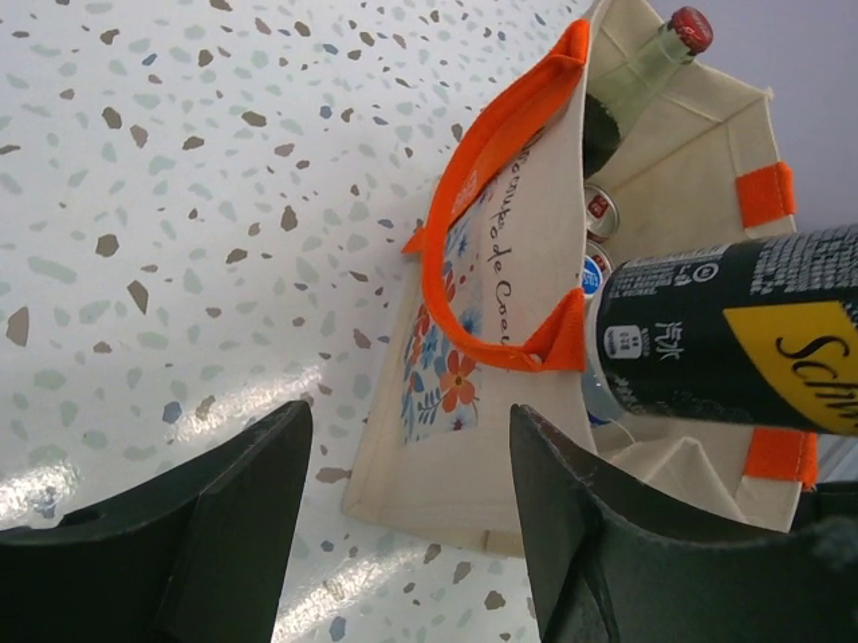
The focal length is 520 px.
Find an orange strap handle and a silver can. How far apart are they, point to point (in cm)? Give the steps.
Orange strap handle: at (519, 113), depth ≈ 32.9 cm
Silver can: at (599, 208), depth ≈ 44.2 cm
Offset across the image ≈ 9.3 cm
Depth offset = 44.2 - 32.9 = 11.3 cm
Straight-line distance = sqrt(offset across the image^2 + depth offset^2) = sqrt(9.3^2 + 11.3^2) = 14.6 cm
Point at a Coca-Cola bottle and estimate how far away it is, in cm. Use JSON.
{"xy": [621, 93], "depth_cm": 35.6}
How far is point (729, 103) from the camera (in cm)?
35.8
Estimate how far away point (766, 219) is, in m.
0.346
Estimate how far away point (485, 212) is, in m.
0.344
